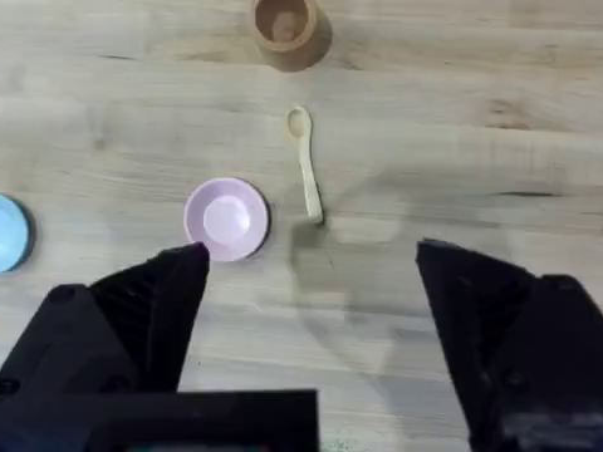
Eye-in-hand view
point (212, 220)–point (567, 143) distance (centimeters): 33
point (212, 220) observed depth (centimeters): 44
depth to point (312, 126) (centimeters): 43
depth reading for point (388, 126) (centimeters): 42
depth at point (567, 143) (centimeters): 41
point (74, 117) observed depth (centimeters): 45
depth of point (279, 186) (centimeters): 43
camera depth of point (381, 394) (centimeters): 44
